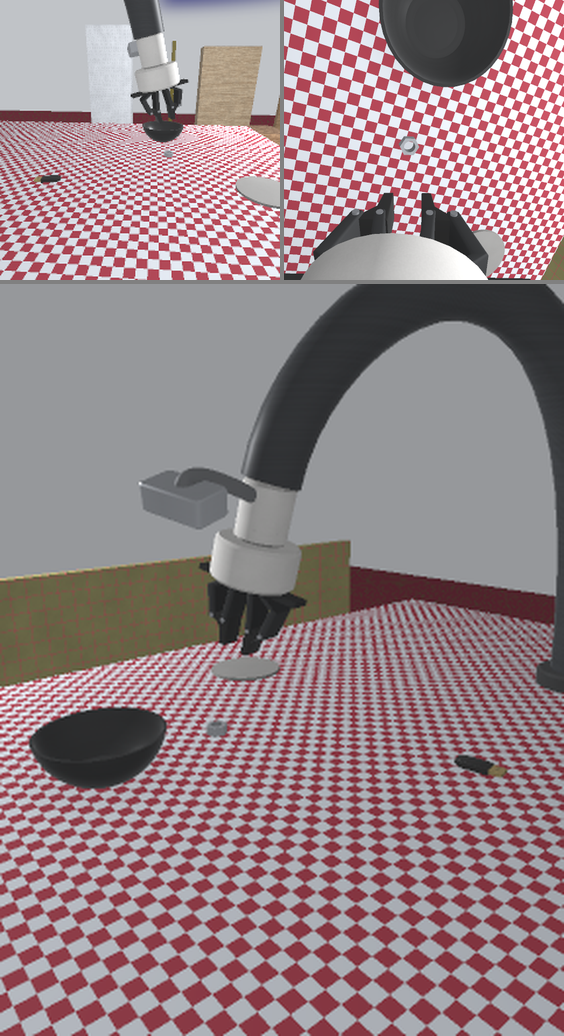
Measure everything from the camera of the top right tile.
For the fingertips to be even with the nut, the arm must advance four inches.
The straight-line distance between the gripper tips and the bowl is seven inches.
